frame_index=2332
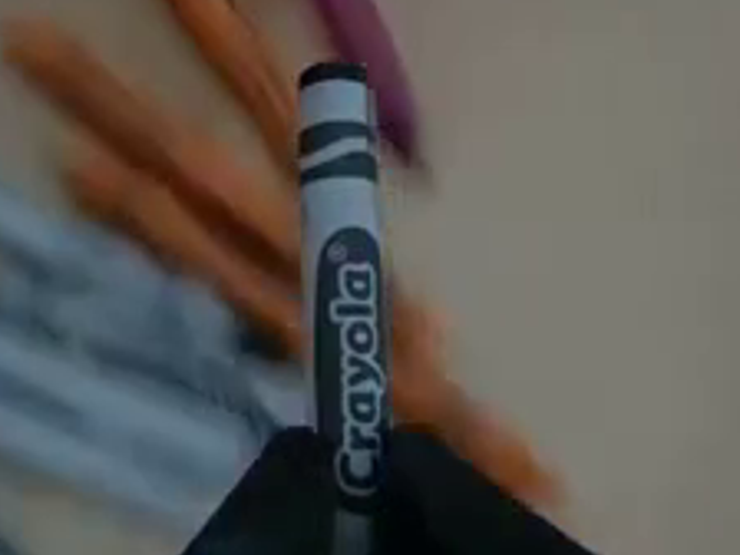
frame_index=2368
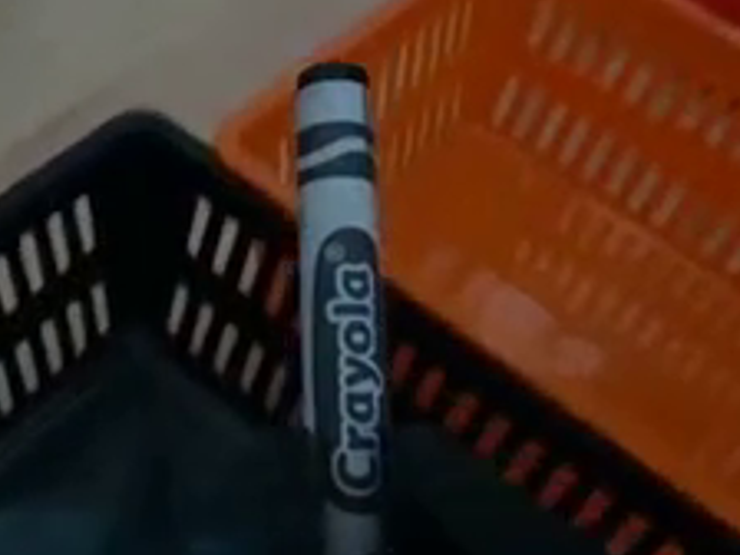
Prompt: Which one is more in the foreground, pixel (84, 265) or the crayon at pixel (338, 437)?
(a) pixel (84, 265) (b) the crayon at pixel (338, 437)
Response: b

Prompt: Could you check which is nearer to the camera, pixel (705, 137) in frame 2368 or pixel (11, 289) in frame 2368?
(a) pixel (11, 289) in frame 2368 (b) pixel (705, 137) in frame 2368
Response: a

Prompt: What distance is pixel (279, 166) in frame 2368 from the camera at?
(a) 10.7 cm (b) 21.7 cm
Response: b

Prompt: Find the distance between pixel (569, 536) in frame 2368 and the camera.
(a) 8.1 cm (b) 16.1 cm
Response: a

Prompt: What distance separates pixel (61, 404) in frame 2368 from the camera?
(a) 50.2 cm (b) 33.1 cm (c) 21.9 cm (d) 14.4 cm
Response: c

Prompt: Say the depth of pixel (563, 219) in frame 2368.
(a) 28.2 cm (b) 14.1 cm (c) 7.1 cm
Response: a

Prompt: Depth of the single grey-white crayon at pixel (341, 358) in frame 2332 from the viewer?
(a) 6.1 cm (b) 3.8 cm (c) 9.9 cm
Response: c

